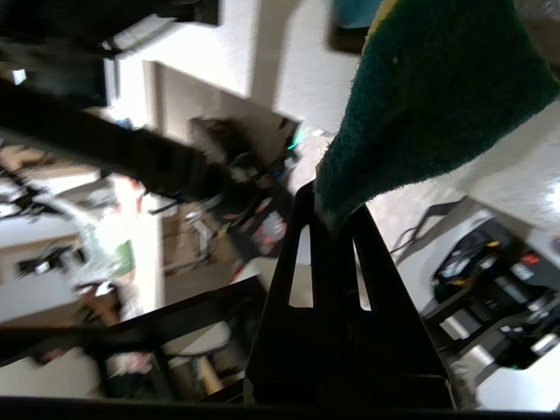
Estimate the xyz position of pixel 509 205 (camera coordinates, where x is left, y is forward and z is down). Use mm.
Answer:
(-197, 316, -4)

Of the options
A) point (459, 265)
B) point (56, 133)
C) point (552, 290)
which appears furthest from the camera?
point (459, 265)

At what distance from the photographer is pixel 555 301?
0.895 metres

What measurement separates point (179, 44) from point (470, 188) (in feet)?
2.213

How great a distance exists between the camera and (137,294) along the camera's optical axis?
164.3 cm

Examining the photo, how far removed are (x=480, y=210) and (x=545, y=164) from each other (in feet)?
2.468

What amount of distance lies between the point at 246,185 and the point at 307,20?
0.278m

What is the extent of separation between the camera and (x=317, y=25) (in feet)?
1.527

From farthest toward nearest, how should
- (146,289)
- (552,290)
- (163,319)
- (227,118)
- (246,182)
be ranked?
1. (227,118)
2. (146,289)
3. (552,290)
4. (246,182)
5. (163,319)

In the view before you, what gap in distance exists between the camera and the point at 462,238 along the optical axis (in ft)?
3.363

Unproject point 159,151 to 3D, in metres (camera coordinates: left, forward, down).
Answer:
(0.160, 0.503, -0.077)

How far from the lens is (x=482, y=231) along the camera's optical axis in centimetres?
98.5

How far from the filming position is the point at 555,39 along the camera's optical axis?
26.9 centimetres

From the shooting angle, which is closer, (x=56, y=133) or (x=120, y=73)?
(x=56, y=133)

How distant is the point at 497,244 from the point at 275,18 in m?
0.823

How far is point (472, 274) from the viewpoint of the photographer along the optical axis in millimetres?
1028

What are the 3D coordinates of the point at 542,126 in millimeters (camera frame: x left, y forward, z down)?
(-204, 285, -65)

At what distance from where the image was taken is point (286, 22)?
1.652 feet

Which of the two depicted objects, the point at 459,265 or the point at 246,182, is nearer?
the point at 246,182

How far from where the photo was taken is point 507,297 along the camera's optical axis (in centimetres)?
95.6

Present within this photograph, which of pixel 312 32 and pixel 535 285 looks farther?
pixel 535 285

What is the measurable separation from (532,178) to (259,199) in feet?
1.406

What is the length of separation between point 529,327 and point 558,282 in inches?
8.00
